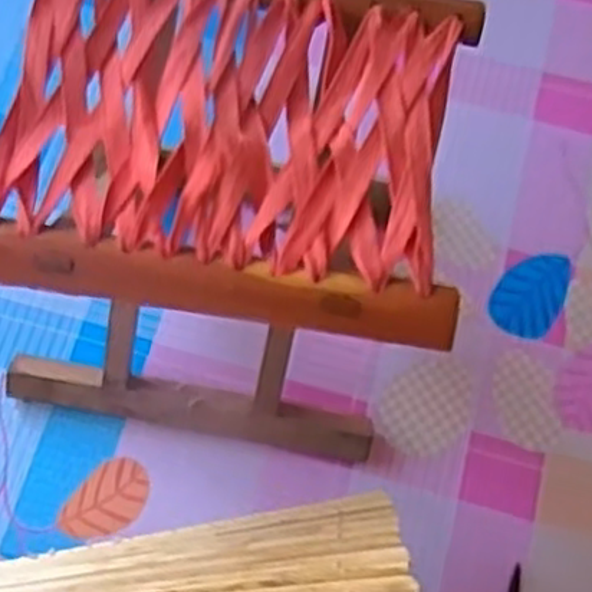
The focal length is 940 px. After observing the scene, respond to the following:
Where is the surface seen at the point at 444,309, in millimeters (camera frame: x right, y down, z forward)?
(79, 8, 520)

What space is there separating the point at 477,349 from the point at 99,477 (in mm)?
317

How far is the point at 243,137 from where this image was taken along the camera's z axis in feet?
1.796

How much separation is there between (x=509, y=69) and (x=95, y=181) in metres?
0.491

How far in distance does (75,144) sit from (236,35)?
11.9 centimetres

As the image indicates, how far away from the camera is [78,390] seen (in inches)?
28.06

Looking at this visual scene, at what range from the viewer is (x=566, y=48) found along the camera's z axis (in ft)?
2.964

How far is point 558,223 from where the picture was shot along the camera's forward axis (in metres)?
0.829

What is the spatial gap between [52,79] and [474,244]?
0.403 metres

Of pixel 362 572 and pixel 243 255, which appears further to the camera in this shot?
pixel 243 255

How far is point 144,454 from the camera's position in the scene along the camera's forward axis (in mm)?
717

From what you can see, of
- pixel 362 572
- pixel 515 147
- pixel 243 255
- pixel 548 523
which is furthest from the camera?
pixel 515 147

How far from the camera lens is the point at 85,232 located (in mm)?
513

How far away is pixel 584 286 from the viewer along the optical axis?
2.651 ft

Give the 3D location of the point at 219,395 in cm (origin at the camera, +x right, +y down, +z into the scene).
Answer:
(-5.9, 7.6, 71.1)

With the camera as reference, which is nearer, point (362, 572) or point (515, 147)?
point (362, 572)

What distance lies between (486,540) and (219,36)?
41.6cm

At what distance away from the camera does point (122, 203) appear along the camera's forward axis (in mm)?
527

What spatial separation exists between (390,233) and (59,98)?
0.686 feet

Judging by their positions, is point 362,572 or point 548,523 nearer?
point 362,572

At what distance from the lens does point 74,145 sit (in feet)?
1.771

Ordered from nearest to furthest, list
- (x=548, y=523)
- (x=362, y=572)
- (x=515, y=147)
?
(x=362, y=572) → (x=548, y=523) → (x=515, y=147)

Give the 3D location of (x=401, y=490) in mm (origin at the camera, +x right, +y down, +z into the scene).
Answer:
(80, 151, 732)
